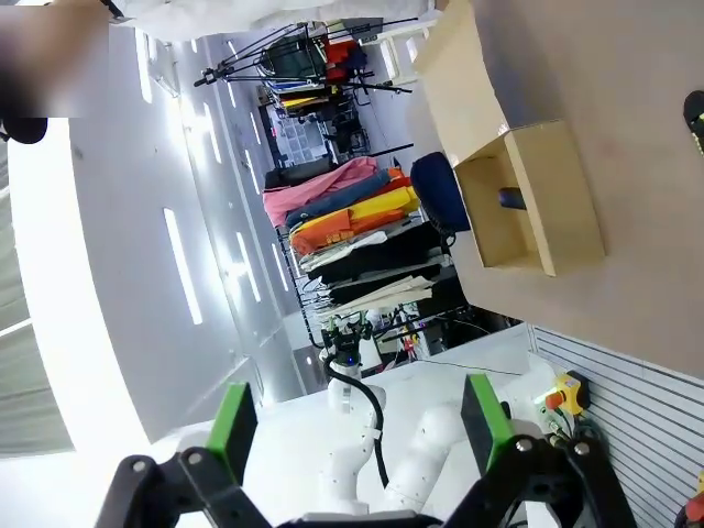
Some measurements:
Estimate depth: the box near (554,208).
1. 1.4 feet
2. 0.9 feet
1.
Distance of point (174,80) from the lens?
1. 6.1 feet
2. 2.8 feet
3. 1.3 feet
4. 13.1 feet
4.
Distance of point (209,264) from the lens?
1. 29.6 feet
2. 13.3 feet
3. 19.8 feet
2.
